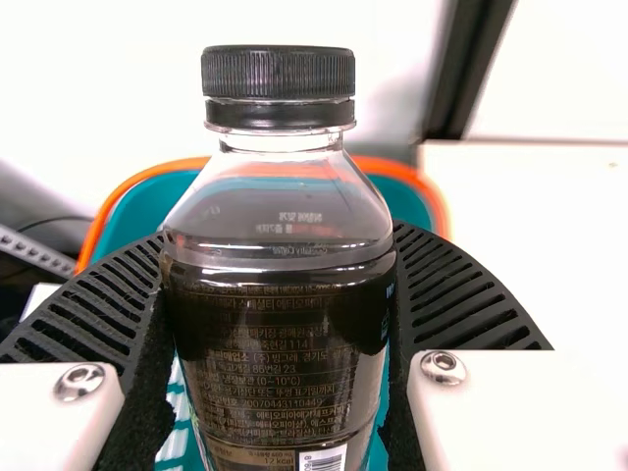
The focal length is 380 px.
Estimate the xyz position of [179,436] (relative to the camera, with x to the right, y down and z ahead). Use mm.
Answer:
(-137, 210, 385)

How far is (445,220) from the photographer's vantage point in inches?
10.71

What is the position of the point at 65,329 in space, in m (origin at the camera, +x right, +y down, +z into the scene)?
(-0.054, 0.022, 0.082)

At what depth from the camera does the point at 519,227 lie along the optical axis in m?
0.319

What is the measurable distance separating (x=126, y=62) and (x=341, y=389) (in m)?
0.417

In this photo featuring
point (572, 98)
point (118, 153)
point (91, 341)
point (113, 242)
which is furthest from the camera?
point (118, 153)

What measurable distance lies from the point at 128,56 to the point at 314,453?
1.360ft

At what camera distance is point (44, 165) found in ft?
2.077

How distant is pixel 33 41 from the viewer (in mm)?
383

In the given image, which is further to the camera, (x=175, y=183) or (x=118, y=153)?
(x=118, y=153)

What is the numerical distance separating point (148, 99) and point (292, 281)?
0.437 m

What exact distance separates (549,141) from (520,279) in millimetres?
147

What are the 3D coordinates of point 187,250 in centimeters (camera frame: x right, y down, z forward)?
(-3.0, 0.5, 9.0)

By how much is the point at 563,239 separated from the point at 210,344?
0.319 meters

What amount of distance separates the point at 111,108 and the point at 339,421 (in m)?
0.492

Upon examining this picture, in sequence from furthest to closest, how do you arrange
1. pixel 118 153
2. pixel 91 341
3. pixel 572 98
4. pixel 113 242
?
pixel 118 153 > pixel 572 98 > pixel 113 242 > pixel 91 341

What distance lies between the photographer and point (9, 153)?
609 millimetres

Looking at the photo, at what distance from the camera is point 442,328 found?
0.085 metres

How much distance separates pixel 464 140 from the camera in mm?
364

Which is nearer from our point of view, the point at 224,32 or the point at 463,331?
the point at 463,331

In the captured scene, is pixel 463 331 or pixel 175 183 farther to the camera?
pixel 175 183

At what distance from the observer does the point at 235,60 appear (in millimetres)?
83

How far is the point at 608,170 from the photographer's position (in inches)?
13.01
